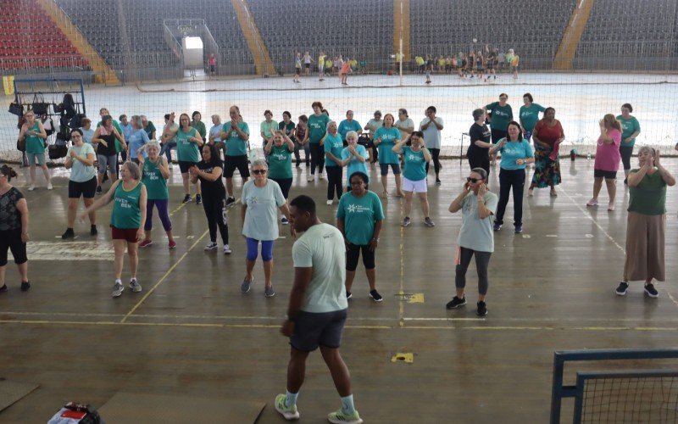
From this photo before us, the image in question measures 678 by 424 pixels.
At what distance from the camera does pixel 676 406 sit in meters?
5.23

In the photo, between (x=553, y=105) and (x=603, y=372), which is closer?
(x=603, y=372)

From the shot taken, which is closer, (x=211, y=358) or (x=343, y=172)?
(x=211, y=358)

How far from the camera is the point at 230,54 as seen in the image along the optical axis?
36906mm

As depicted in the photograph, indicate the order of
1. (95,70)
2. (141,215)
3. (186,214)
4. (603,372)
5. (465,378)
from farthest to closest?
(95,70) > (186,214) > (141,215) > (465,378) > (603,372)

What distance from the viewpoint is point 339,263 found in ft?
16.1

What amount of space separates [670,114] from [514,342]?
18.3m

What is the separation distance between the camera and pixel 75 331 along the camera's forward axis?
693 cm

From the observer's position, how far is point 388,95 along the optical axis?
27797 millimetres

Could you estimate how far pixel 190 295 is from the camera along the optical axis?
7914 mm

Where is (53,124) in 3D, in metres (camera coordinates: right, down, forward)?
(-6.83, -2.10, 15.99)

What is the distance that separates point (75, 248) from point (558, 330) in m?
6.89

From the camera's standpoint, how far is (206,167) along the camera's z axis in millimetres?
8922

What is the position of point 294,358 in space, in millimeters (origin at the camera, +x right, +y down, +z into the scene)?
(-332, 1092, 4988)

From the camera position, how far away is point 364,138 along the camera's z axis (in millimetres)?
15242

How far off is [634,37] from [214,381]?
121 feet

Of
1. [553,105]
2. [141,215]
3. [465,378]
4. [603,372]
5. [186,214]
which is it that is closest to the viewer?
[603,372]

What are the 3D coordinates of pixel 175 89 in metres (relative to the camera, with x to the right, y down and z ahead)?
(-7.52, -5.64, 30.77)

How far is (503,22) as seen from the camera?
37.2 m

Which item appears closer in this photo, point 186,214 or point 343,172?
point 186,214

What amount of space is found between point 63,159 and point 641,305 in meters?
14.2

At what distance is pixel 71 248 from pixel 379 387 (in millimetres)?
6026

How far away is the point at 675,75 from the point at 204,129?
28821 mm
